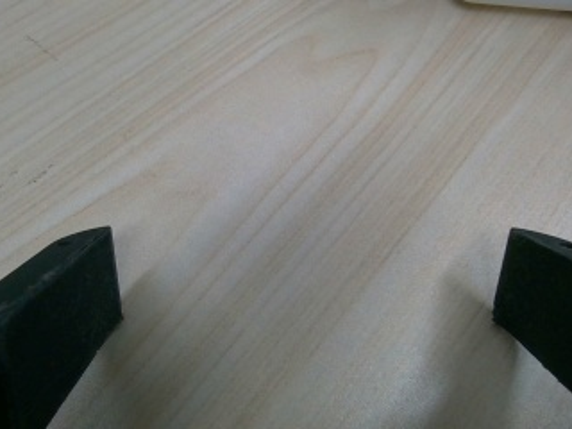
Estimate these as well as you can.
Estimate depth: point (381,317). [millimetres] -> 96
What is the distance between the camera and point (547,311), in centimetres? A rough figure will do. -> 7
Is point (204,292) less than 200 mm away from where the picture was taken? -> yes
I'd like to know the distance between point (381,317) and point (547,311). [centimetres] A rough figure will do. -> 3
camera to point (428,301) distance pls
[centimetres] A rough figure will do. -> 10
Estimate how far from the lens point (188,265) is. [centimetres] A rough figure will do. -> 10
